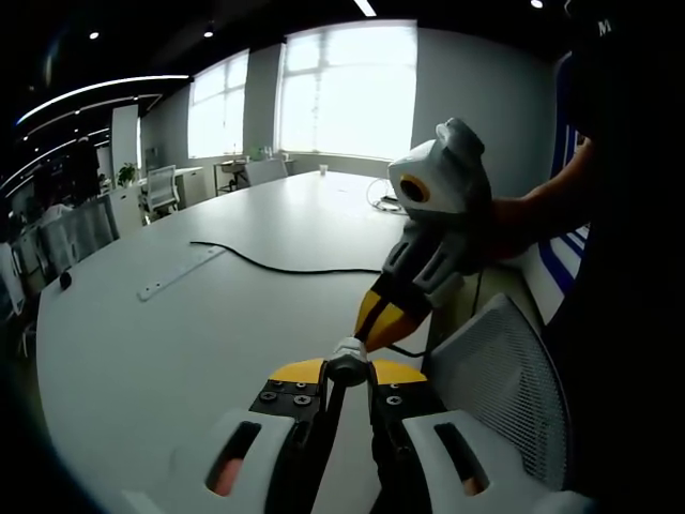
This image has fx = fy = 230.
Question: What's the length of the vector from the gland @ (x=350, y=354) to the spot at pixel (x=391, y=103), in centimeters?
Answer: 270.8 centimeters

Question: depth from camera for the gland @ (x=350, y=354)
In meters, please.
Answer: 0.113 meters

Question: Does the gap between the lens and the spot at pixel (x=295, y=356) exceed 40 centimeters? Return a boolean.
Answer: false

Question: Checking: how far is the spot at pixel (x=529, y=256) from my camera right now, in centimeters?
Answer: 196.1 centimeters

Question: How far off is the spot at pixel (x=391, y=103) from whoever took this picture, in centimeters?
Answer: 206.9 centimeters

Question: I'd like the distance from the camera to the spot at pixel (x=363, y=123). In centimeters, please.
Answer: 230.7 centimeters

